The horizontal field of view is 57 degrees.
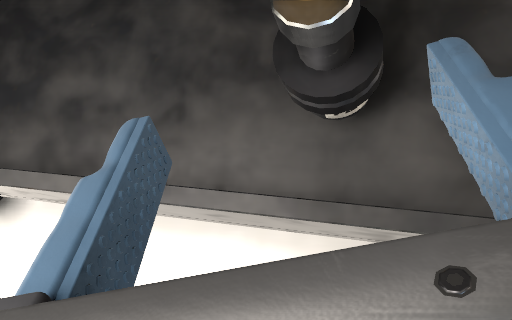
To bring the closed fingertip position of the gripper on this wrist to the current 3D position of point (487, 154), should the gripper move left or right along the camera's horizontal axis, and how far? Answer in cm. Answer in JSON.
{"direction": "right", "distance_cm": 3.7}

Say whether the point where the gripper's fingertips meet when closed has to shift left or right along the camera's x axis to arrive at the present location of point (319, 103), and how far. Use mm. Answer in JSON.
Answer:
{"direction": "right", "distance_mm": 26}

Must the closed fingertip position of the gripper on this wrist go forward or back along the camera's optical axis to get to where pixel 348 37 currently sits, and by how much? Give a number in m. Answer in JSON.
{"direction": "forward", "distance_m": 0.096}

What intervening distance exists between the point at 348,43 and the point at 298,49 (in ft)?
0.088

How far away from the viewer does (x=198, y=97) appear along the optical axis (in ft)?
1.143

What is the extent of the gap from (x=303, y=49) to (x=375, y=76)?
47 millimetres

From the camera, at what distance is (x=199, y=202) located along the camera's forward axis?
0.894 ft

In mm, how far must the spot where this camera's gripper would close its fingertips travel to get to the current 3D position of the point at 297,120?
173

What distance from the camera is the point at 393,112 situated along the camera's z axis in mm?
307

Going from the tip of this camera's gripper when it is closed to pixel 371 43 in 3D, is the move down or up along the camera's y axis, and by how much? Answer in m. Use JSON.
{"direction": "up", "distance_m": 0.048}

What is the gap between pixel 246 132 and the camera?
0.330 meters

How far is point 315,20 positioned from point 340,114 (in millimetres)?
99

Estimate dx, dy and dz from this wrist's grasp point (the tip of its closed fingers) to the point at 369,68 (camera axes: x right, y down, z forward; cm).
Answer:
(5.2, -3.3, 10.9)

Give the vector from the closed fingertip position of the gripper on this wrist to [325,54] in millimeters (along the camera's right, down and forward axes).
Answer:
(26, -39, 97)

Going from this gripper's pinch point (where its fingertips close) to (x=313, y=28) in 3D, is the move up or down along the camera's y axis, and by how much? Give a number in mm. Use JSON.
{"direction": "up", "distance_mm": 43}

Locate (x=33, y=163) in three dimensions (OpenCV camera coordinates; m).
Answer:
(-0.173, 0.003, 0.370)

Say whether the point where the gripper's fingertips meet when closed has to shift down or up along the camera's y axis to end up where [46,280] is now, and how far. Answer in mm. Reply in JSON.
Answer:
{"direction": "down", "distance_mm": 42}

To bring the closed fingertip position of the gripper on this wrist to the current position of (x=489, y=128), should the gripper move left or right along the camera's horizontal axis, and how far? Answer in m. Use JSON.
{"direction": "right", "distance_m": 0.038}

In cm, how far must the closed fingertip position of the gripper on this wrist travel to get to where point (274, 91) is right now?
18.5

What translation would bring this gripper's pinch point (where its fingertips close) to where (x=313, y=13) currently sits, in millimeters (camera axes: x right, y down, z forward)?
(16, -50, 65)
